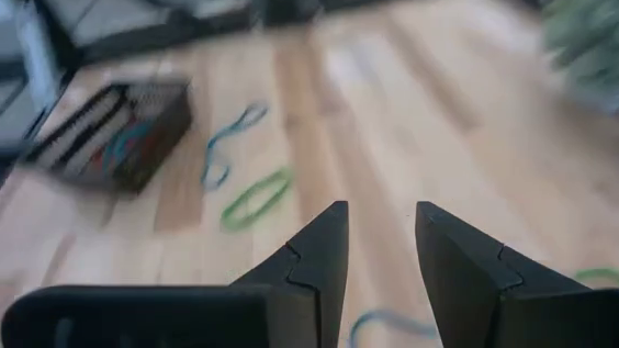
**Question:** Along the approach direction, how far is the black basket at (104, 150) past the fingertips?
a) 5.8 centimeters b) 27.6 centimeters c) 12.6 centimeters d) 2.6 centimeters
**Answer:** b

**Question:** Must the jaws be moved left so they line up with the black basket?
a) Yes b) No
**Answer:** a

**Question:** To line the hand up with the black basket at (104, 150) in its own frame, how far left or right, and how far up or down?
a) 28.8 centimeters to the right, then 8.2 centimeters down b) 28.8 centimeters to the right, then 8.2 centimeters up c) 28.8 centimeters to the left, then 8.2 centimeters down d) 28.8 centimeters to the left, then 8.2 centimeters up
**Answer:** c

